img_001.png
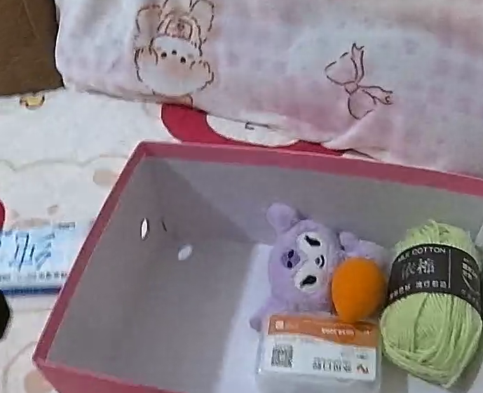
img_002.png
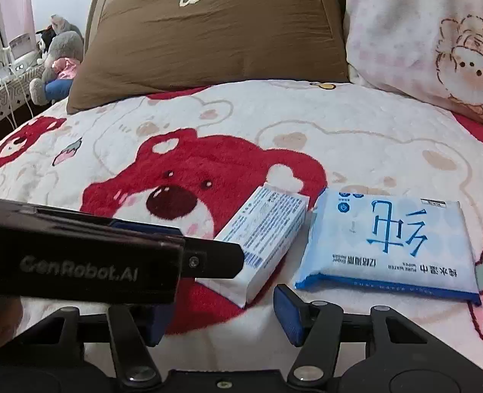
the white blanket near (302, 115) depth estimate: 32cm.
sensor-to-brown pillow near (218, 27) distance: 40cm.
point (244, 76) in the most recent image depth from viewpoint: 42cm.
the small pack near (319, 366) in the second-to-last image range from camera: 34cm.
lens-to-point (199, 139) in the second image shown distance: 33cm.
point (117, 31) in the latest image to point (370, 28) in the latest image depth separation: 21cm.
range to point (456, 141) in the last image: 24cm.
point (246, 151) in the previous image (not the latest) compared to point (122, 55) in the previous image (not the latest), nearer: Point (246, 151) in the previous image (not the latest).
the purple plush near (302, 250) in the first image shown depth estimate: 40cm.
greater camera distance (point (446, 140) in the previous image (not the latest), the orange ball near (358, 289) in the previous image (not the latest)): Point (446, 140) in the previous image (not the latest).
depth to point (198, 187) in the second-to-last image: 43cm.
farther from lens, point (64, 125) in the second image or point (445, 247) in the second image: Point (64, 125) in the second image.
